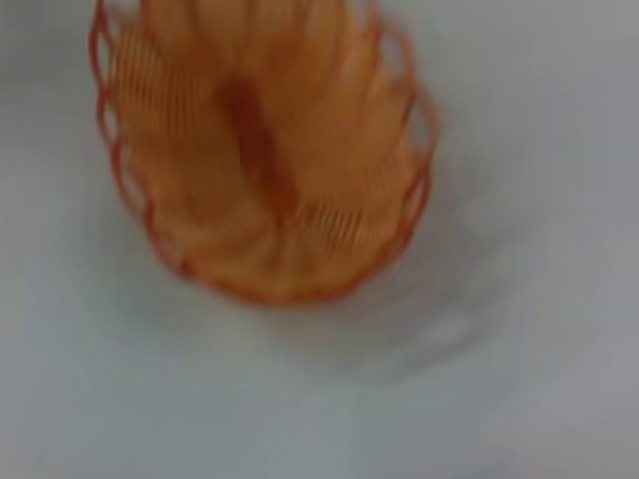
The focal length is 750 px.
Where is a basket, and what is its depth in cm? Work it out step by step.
Location: (257, 111)
Edges: (109, 149), (434, 149)
Size in the image = 434 − 109 = 325 px
Real size ≈ 14.3 cm
Distance from the camera = focal length × real size ÷ size in the image = 750 × 14.3 ÷ 325 = 33.0 cm
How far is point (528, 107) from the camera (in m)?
0.332
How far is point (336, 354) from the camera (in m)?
0.303
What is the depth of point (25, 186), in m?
0.346
